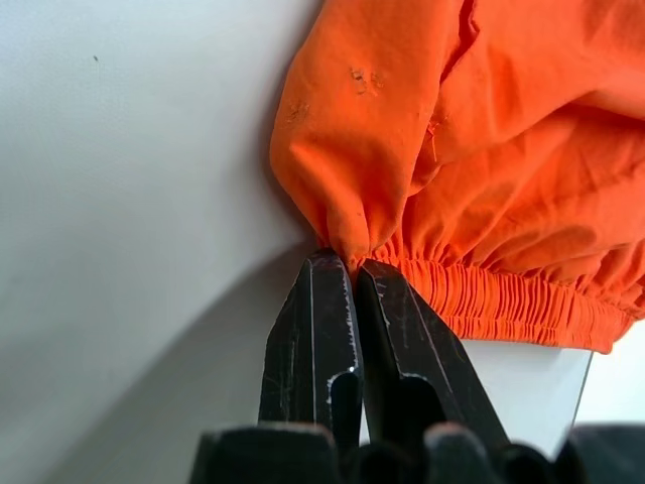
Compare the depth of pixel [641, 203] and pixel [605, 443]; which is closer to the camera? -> Pixel [605, 443]
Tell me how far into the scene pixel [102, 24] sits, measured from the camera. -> 7.3 centimeters
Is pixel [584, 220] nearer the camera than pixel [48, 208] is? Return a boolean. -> False
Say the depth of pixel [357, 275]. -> 8.4 centimeters
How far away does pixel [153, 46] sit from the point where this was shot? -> 7.8 centimeters
